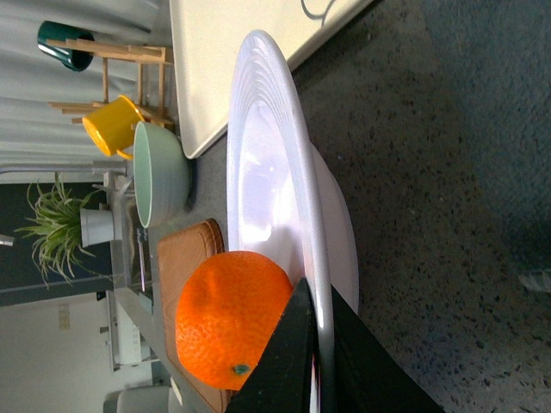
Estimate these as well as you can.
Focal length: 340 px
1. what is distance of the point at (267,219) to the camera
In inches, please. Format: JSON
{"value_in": 8.7}
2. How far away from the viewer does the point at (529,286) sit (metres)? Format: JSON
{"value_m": 0.115}
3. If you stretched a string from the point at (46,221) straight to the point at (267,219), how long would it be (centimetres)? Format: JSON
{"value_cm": 162.1}
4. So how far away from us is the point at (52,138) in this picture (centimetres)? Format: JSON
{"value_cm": 116.4}
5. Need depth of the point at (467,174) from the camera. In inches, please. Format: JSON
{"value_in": 5.1}
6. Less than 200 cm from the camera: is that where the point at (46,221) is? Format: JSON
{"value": true}
